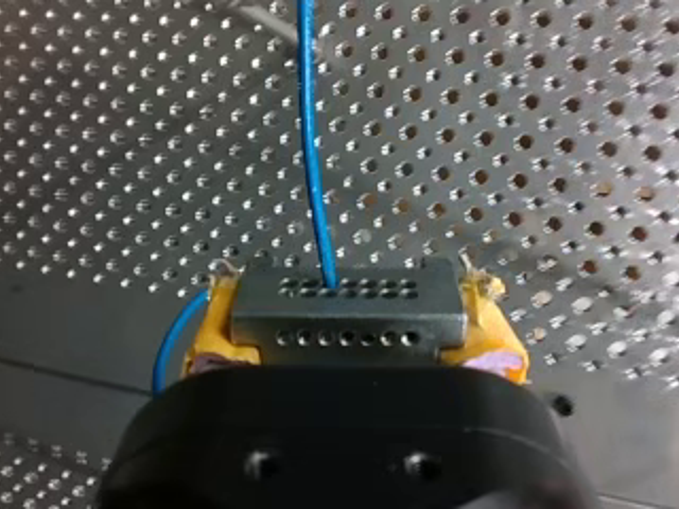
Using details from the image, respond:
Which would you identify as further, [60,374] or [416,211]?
[60,374]

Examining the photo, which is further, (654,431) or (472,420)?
(654,431)

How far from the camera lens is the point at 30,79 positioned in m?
0.406

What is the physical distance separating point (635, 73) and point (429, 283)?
0.243m

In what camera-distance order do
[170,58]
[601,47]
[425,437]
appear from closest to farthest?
1. [425,437]
2. [601,47]
3. [170,58]

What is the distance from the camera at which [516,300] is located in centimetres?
33.8

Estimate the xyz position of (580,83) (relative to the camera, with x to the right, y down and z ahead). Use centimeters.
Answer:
(12.0, -8.5, 31.7)

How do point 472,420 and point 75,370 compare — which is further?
point 75,370

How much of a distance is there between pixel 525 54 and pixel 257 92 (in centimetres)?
14.7

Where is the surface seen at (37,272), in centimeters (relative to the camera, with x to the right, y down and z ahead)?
(-19.9, 1.2, 42.3)

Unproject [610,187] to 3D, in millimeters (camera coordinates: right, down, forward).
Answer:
(137, -34, 321)

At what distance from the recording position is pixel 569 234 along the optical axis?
12.84 inches

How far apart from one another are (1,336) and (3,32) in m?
0.199

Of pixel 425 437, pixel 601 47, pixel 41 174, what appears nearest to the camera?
pixel 425 437

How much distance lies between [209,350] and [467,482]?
0.060m

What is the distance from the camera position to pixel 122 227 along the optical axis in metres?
0.401

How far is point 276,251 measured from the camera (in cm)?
37.3

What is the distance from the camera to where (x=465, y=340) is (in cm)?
11.8

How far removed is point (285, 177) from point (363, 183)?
0.048 metres

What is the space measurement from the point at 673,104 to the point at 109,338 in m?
0.351

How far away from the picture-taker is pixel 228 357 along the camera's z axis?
0.117m

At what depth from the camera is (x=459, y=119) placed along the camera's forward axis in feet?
1.100

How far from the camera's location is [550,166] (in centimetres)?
32.5
